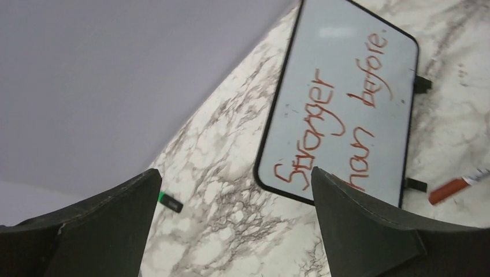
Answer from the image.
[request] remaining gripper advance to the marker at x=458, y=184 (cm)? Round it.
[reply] 5
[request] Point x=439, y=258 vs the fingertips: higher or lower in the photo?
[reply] lower
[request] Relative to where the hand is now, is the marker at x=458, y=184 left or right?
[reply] right
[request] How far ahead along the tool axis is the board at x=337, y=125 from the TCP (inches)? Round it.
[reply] 5
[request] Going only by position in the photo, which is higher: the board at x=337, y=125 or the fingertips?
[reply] the board at x=337, y=125
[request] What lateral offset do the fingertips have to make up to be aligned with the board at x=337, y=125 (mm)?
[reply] 122 right
